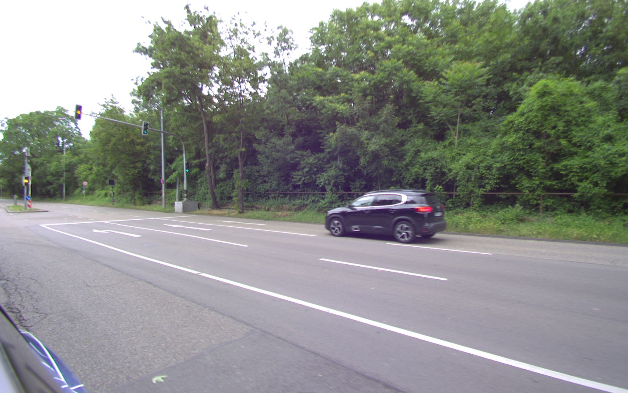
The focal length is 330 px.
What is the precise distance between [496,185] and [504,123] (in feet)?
10.2

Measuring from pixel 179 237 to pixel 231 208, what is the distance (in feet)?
44.6

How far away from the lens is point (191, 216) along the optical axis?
2425 centimetres

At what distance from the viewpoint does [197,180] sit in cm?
3312

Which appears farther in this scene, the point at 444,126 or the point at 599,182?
the point at 444,126

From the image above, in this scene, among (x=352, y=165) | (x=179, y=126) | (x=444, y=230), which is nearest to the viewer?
(x=444, y=230)

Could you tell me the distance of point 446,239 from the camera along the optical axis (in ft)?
31.3

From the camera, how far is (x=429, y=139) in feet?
51.8

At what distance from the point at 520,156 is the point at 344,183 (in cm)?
891

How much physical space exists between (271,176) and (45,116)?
2421 inches

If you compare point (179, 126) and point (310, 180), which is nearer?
point (310, 180)

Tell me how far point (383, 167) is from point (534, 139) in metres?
6.16

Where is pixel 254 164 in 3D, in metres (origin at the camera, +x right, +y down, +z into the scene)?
(-4.21, -2.37, 25.40)

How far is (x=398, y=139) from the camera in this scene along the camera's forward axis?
1585 cm

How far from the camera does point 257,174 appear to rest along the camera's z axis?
23.5 metres

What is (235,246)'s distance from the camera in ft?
32.4

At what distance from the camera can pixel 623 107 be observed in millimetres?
12778

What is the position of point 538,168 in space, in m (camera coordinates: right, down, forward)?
(8.35, -0.93, 11.88)

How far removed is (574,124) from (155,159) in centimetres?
3403

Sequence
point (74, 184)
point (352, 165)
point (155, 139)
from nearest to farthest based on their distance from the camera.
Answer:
point (352, 165), point (155, 139), point (74, 184)

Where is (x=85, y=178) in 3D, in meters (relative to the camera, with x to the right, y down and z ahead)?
(-36.98, -2.65, 53.88)

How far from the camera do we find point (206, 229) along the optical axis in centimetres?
1463

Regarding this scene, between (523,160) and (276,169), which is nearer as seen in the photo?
(523,160)
